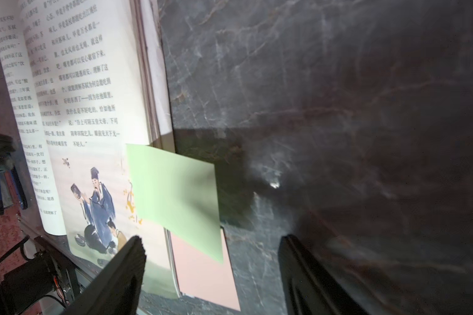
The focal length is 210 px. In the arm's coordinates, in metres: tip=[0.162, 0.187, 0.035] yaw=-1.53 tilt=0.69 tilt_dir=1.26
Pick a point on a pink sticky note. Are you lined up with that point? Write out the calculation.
Pink sticky note: at (205, 276)
Going straight down, the gripper lands at: (240, 218)
Gap right in the image ≈ -0.024 m
Gap up in the image ≈ -0.053 m
Image right, in the arm's axes = (cos(yaw), sin(yaw)) = (cos(-1.53), sin(-1.53)) = (0.041, -0.999)
Image up, in the arm's axes = (-sin(yaw), cos(yaw)) = (0.999, 0.041)
Move = gap right * image right + gap up * image up = -0.024 * (0.041, -0.999) + (-0.053) * (0.999, 0.041) = (-0.054, 0.022) m
Goal = tip + move = (0.162, 0.187) + (-0.054, 0.022) = (0.108, 0.209) m
Length of the move = sqrt((-0.054)^2 + 0.022^2) = 0.058 m
Lined up (within 0.02 m)? 0.058 >= 0.02, so no
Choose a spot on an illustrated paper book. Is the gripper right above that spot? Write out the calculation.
Illustrated paper book: at (74, 11)
Going straight down, the gripper lands at: (240, 218)
Gap right in the image ≈ -0.124 m
Gap up in the image ≈ 0.111 m
Image right, in the arm's axes = (cos(yaw), sin(yaw)) = (cos(-1.53), sin(-1.53)) = (0.041, -0.999)
Image up, in the arm's axes = (-sin(yaw), cos(yaw)) = (0.999, 0.041)
Move = gap right * image right + gap up * image up = -0.124 * (0.041, -0.999) + 0.111 * (0.999, 0.041) = (0.106, 0.128) m
Goal = tip + move = (0.162, 0.187) + (0.106, 0.128) = (0.268, 0.315) m
Length of the move = sqrt(0.106^2 + 0.128^2) = 0.166 m
Lined up (within 0.02 m)? 0.166 >= 0.02, so no
